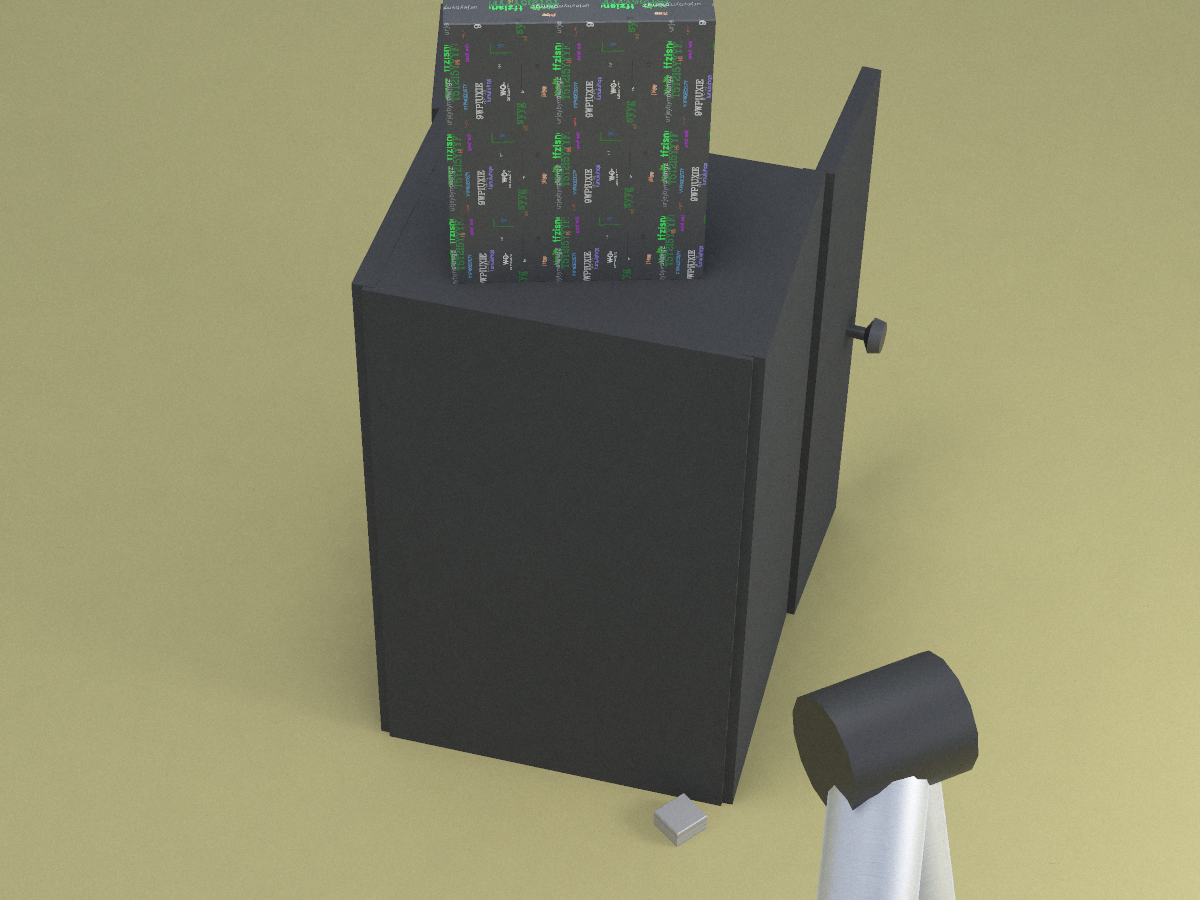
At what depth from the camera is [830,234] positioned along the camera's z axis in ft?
6.075

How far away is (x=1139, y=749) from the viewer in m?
2.025

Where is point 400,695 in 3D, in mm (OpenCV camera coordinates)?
(-147, 181, 1988)

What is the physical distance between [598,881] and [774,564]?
26.1cm

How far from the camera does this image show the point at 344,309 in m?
2.376

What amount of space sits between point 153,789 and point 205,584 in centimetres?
20.8

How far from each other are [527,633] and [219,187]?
763mm

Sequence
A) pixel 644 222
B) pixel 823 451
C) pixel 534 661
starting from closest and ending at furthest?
pixel 644 222 → pixel 534 661 → pixel 823 451

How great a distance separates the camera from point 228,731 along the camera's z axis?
79.77 inches

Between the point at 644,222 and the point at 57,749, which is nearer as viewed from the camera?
the point at 644,222

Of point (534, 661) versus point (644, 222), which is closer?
point (644, 222)

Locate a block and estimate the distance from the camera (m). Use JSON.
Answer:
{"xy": [680, 820], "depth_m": 1.951}

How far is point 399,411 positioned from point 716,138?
857 mm

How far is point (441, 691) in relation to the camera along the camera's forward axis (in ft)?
6.473

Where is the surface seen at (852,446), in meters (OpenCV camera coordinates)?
(0.212, -0.003, 2.258)

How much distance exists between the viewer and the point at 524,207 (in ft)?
5.519

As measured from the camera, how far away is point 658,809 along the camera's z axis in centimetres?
195.8

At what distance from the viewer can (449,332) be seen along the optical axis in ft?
5.657
